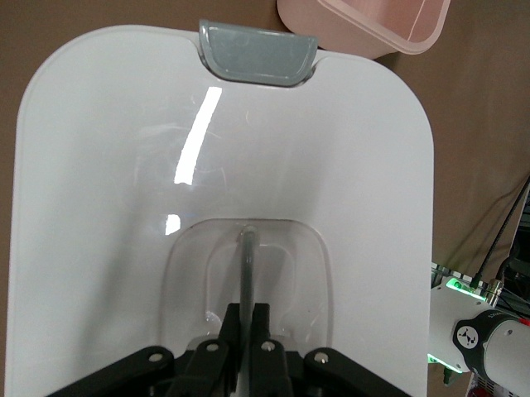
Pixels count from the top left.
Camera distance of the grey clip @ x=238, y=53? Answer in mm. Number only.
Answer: 159
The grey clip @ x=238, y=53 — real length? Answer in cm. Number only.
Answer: 5.6
